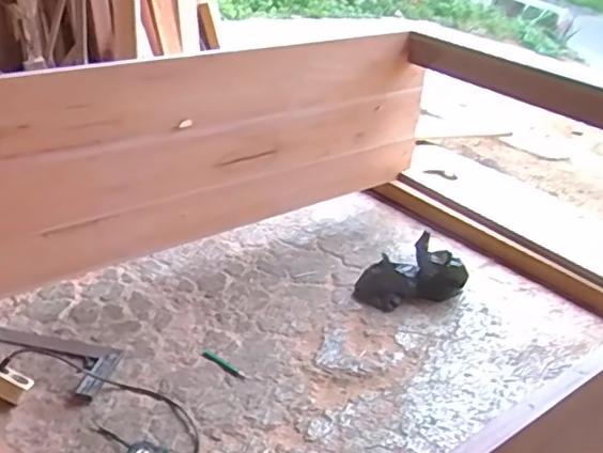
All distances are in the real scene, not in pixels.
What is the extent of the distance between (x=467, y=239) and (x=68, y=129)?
1226 mm

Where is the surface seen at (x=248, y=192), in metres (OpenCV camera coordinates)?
(-0.153, -0.098, 1.834)

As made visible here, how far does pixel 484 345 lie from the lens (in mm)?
1575

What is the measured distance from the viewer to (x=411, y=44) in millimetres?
1910

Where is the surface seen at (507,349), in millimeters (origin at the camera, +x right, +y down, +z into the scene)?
(506, 304, 1556)

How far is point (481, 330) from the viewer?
1618 mm

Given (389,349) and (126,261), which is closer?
(389,349)

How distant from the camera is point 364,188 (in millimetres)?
2169

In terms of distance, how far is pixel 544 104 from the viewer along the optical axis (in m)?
1.728

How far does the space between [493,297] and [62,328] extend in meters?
1.133

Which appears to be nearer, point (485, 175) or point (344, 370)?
point (344, 370)

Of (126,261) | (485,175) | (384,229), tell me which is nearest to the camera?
(126,261)

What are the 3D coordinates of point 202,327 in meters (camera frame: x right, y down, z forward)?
(-0.245, 0.250, 1.567)

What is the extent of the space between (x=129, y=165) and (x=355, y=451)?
0.850 m

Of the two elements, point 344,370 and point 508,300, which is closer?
point 344,370

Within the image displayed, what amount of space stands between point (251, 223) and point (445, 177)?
3.022ft

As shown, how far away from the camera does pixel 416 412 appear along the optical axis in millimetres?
1343

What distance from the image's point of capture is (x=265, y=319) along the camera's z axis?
1.599 metres

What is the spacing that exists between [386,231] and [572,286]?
22.37 inches

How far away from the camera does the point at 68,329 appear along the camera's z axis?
152.8cm

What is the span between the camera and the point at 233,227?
1838 millimetres

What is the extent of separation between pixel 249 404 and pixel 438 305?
1.989 feet

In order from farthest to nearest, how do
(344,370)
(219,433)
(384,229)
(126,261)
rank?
(384,229) > (126,261) > (344,370) > (219,433)
